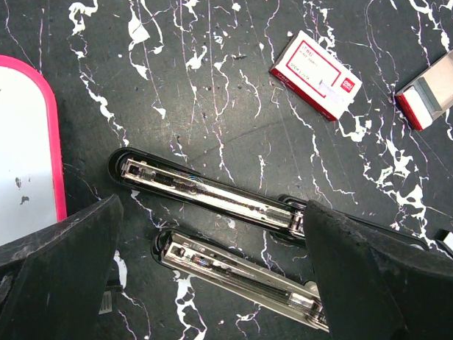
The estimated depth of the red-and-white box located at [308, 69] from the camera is 25.3 cm.
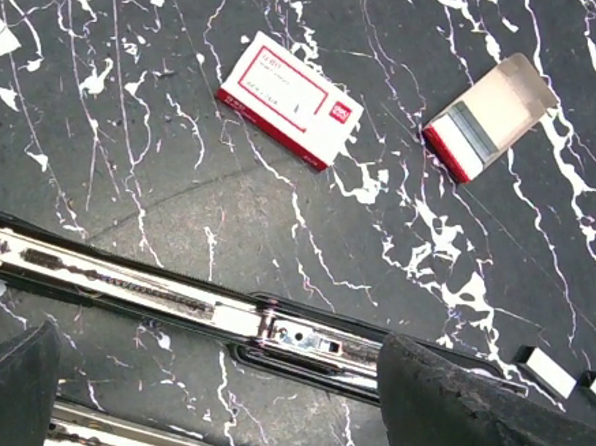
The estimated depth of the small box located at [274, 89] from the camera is 29.9 cm.
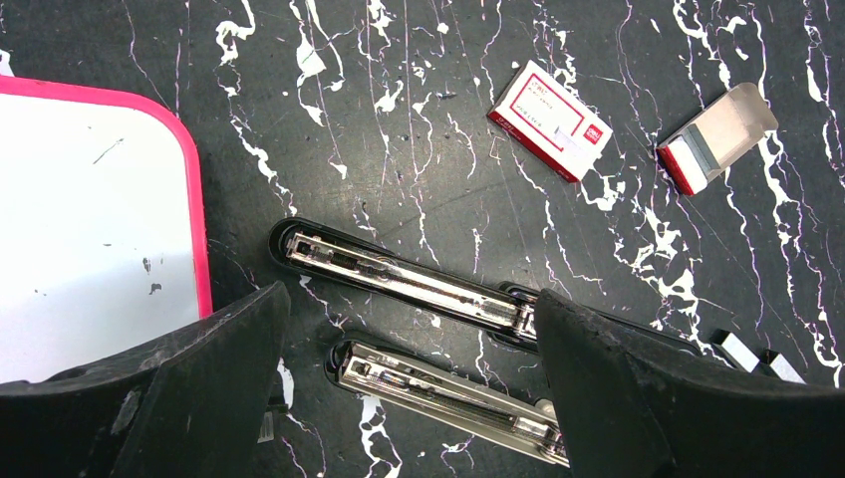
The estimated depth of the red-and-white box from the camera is 25.3 cm.
